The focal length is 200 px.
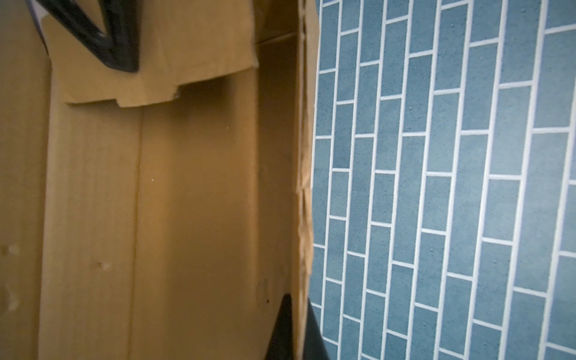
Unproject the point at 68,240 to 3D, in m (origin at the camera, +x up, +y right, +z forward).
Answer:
(-0.029, -0.138, 0.124)

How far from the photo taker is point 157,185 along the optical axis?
0.149m

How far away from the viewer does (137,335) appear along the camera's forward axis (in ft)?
0.504

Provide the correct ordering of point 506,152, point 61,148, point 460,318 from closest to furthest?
point 61,148 → point 506,152 → point 460,318

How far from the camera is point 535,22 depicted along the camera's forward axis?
286mm

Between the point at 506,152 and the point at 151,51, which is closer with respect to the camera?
the point at 151,51

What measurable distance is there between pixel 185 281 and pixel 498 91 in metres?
0.461

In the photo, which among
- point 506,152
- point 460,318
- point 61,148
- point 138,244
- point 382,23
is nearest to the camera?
point 61,148

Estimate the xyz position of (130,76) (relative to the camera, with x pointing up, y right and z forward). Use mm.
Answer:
(54, -84, 105)

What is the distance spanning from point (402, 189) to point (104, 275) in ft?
1.315

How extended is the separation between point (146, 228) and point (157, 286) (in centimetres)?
4.1

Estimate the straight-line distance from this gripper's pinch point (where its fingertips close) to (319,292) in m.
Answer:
0.391

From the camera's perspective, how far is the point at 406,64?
35.6 cm

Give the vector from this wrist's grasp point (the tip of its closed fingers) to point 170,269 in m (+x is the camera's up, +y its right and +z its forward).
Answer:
(-0.004, -0.088, 0.053)

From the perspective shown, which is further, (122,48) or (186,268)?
(186,268)

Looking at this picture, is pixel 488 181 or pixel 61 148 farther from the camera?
pixel 488 181

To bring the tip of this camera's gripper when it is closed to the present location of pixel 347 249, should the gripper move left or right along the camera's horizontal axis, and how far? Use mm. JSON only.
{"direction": "right", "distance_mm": 111}

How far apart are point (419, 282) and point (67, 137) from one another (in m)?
0.468

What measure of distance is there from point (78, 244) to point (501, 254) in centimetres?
49.3

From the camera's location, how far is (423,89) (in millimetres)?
347

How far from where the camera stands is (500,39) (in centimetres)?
30.2

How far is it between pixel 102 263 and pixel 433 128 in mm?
443

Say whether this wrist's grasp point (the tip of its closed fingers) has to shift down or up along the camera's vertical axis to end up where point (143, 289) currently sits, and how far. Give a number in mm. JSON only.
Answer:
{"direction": "down", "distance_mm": 20}

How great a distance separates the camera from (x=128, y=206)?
0.148 meters

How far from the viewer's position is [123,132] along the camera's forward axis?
14.1cm

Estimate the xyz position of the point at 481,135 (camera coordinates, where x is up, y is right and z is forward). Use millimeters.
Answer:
(78, 292, 315)

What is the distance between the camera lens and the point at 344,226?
1.361 ft
